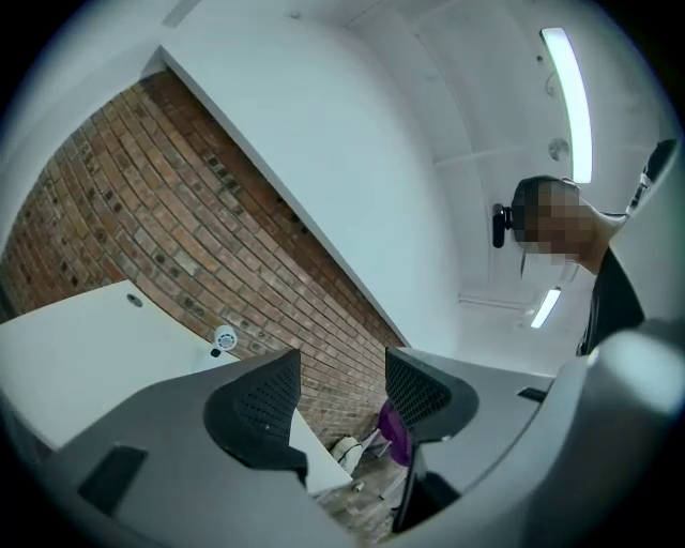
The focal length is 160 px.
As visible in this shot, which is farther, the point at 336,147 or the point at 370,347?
the point at 370,347

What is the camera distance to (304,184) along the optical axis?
2.011 ft

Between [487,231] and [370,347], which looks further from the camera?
[487,231]

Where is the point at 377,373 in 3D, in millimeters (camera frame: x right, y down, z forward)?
(329, 921, 1335)

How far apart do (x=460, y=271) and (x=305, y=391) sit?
2836 millimetres

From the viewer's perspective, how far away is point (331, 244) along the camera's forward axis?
2.437 ft

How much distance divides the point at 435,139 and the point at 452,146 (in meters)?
0.190

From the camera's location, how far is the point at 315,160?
62.7cm

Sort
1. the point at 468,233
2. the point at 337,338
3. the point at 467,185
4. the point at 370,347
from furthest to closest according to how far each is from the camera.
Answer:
the point at 468,233 > the point at 467,185 > the point at 370,347 > the point at 337,338

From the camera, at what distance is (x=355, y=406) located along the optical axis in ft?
3.953

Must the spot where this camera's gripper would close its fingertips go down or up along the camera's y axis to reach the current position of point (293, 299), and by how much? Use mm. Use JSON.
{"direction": "down", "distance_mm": 77}

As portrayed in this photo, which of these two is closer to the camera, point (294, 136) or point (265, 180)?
point (294, 136)

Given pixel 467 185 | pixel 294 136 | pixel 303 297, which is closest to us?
pixel 294 136

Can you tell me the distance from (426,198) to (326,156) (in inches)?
43.29

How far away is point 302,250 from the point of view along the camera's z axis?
797mm

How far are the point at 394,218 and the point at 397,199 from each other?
152mm

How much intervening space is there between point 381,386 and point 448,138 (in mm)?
2630

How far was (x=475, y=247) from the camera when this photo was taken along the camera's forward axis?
6.314 feet

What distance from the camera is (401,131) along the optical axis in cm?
104.0

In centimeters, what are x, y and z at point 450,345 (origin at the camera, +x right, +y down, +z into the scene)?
(209.7, 139.4, 263.6)

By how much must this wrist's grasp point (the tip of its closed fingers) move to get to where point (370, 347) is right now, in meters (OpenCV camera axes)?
(0.229, 0.546, 1.117)

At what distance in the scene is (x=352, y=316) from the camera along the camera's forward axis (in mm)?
1062

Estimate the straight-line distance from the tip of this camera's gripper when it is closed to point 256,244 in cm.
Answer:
68.9

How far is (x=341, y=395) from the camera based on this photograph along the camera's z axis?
3.525ft

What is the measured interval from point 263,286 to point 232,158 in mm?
589

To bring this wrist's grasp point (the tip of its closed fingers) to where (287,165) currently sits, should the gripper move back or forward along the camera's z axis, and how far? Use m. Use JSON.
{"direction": "forward", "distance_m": 0.447}

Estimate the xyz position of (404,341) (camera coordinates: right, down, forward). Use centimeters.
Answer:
(58.4, 64.4, 139.2)
